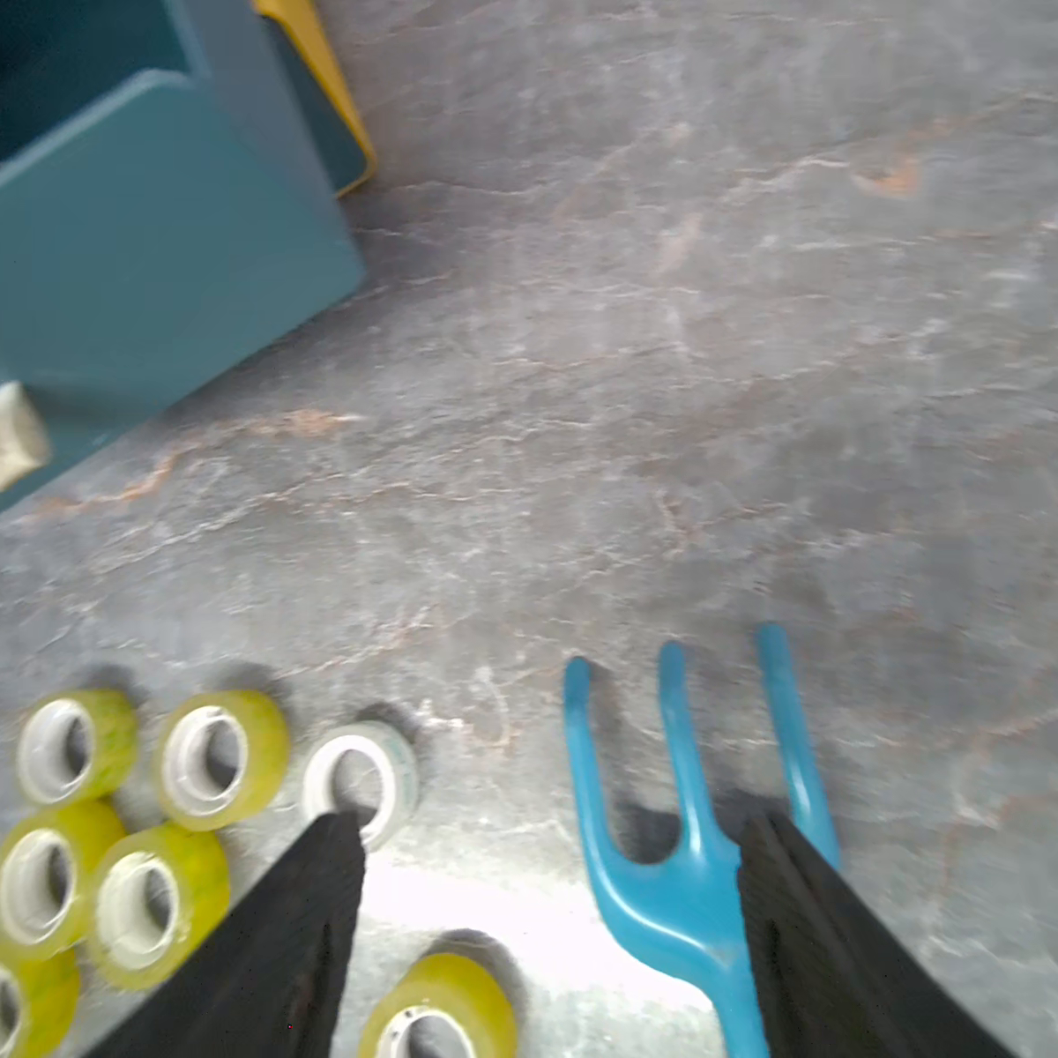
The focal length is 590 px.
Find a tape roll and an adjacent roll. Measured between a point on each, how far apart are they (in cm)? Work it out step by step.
Tape roll: pixel (225, 743), depth: about 23.6 cm
Adjacent roll: pixel (48, 857), depth: about 23.7 cm
Offset across the image: about 8.4 cm
Depth offset = 23.7 - 23.6 = 0.1 cm
Total distance = sqrt(offset across the image^2 + depth offset^2) = sqrt(8.4^2 + 0.1^2) = 8.4 cm
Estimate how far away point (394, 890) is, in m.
0.211
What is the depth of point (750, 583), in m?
0.202
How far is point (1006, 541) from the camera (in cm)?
18.7
